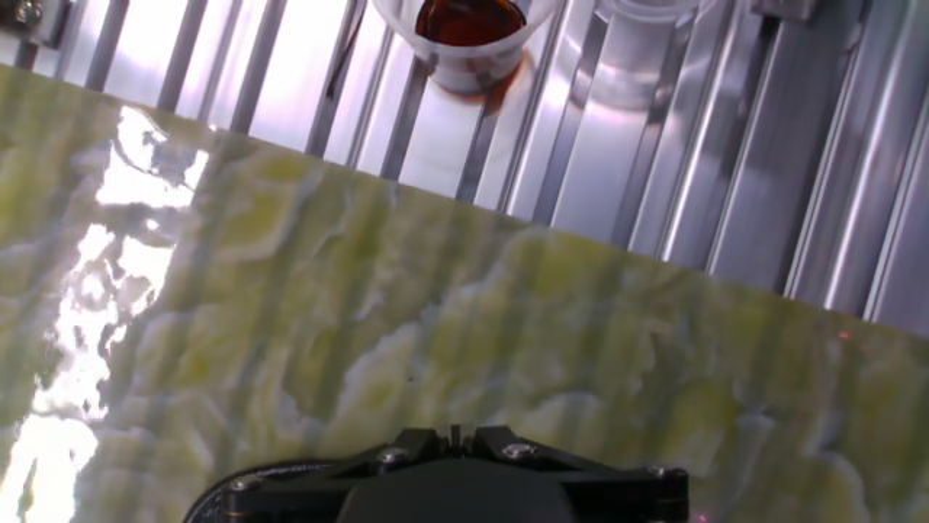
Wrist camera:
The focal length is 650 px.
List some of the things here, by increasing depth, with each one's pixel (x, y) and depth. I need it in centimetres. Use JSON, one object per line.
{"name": "clear plastic cup", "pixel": [469, 70], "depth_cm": 29.0}
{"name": "green marbled sheet", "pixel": [185, 305], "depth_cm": 33.1}

